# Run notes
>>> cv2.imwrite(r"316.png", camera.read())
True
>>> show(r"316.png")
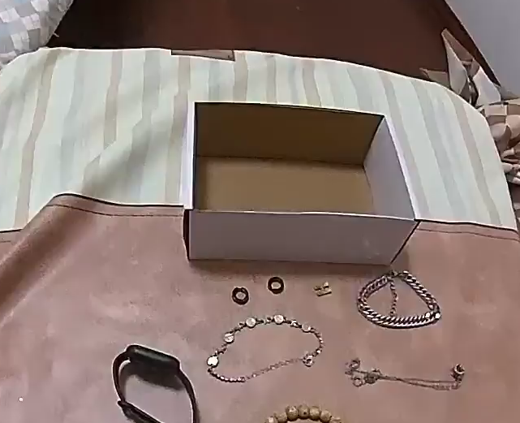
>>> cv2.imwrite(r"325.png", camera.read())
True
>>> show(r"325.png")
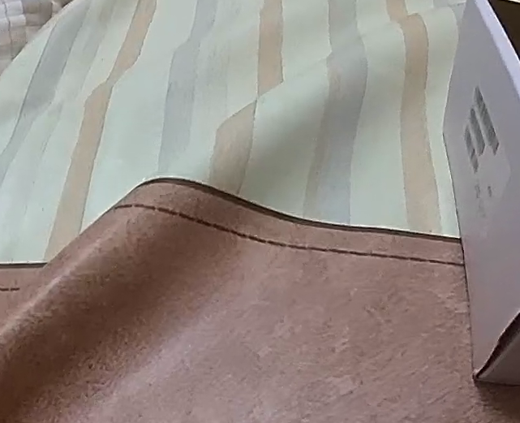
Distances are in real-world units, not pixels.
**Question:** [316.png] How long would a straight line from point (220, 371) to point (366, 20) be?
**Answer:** 1.457m.

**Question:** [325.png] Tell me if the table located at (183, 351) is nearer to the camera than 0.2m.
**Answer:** Yes.

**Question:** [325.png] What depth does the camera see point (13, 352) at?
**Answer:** 0.128m.

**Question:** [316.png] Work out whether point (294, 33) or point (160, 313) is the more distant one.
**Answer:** Point (294, 33).

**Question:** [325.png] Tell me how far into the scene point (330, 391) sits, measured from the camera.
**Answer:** 0.140m.

